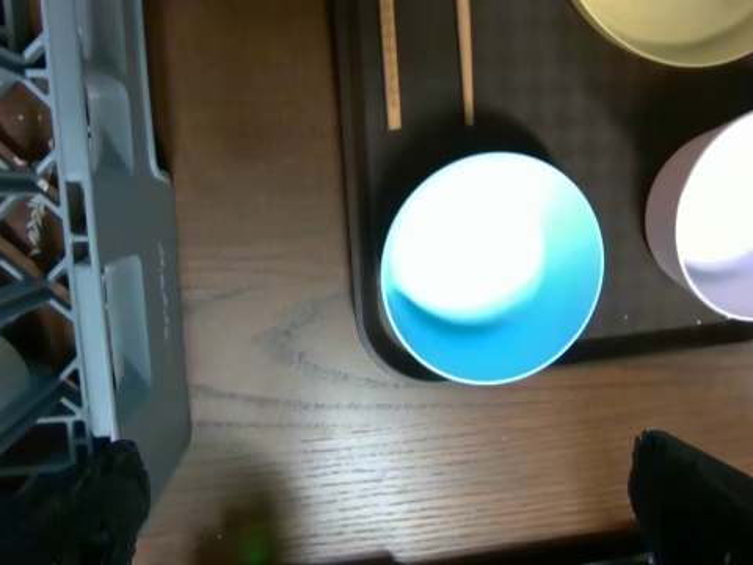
Operator: To get my fingers lined up with the yellow plate at x=681, y=32, which way and how far do I move sideways?
Robot: Right 18.1 centimeters
Operator: Does the light blue bowl at x=493, y=350 lie left or right of the jaws?
Robot: Right
Operator: What is the forward (approach-axis) distance from the jaw tips to the yellow plate at x=681, y=32?
Robot: 26.6 centimeters
